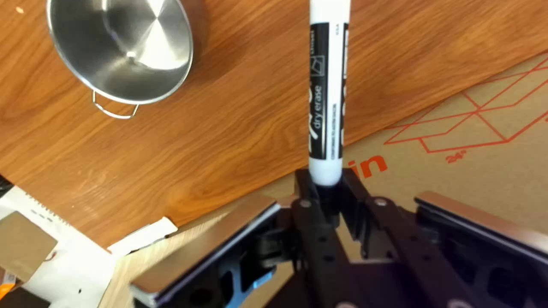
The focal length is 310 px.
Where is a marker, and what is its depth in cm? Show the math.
Position in the image: (324, 74)
Opposite edges: (309, 92), (345, 93)
Size in pixels = sqrt((345 - 309)**2 + (93 - 92)**2) = 36 px
Actual size ~ 1.7 cm
Distance from the camera = focal length * actual size / size in pixels = 310 * 1.7 / 36 = 14.6 cm
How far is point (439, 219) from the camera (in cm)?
11.5
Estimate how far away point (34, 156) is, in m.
0.348
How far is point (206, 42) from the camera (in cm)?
26.9
